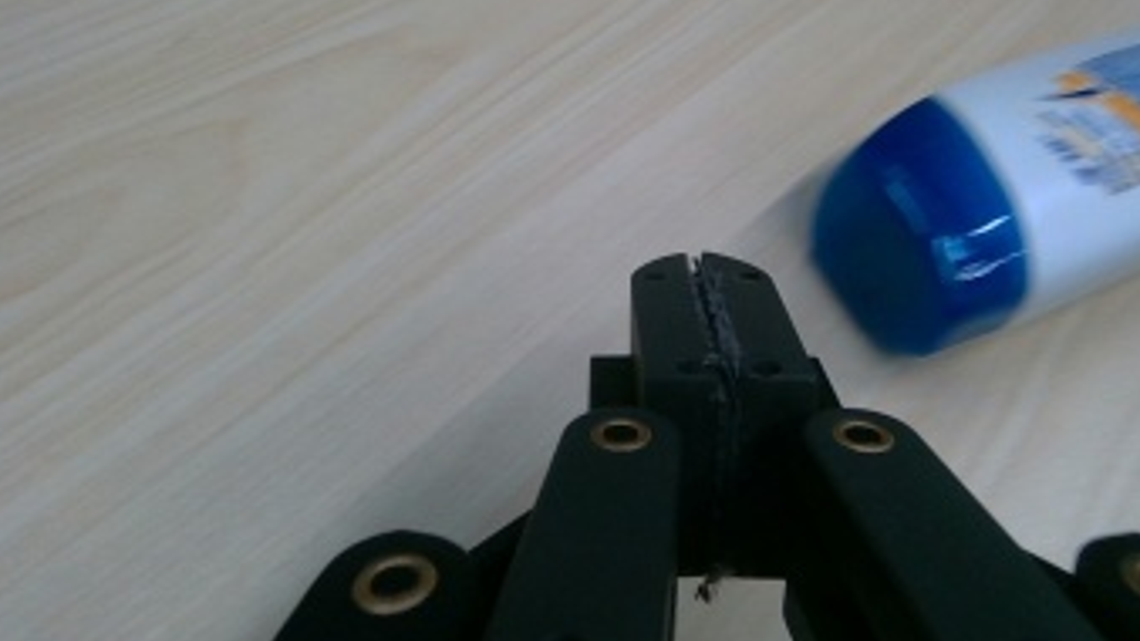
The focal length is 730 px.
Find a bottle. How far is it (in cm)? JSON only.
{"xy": [1080, 173], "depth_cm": 14.6}
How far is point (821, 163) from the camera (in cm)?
18.9
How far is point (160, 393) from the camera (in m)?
0.136
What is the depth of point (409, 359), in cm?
14.6
